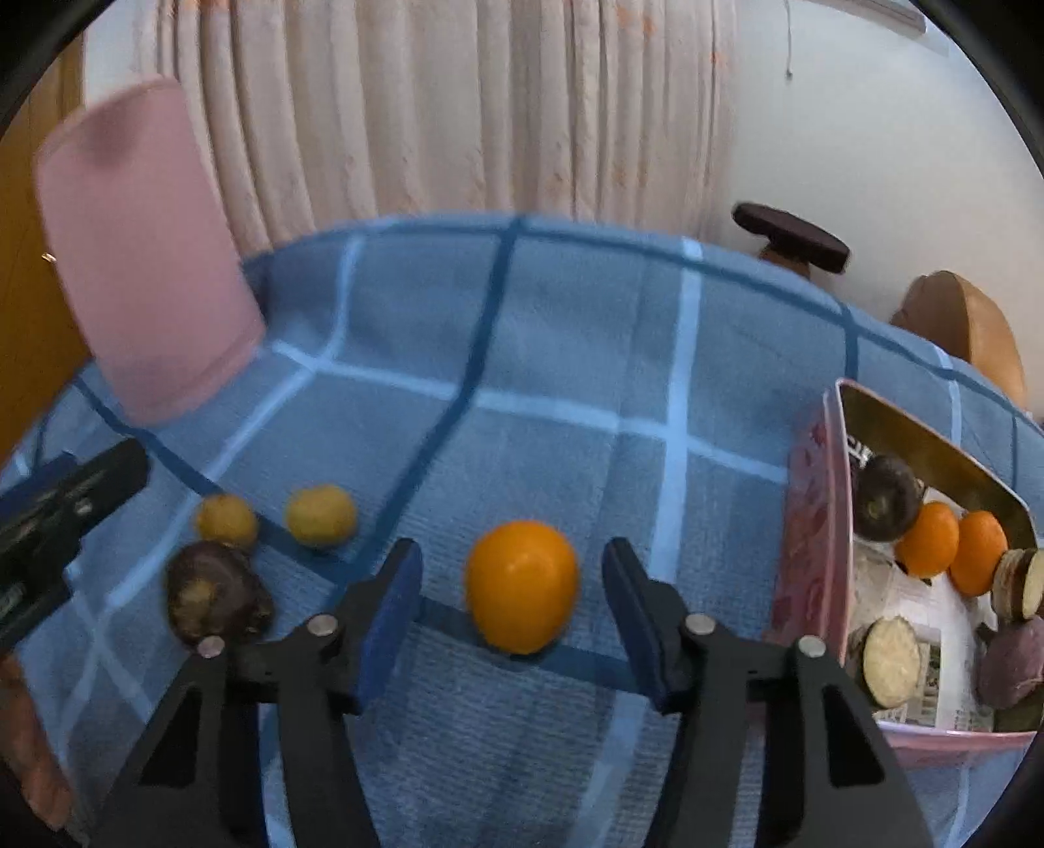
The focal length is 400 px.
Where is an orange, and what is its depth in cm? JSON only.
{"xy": [520, 572], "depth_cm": 10.7}
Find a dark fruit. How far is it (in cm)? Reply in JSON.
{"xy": [215, 596], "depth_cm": 10.1}
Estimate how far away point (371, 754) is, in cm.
9.0
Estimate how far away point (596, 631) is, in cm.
11.9
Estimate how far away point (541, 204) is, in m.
1.076
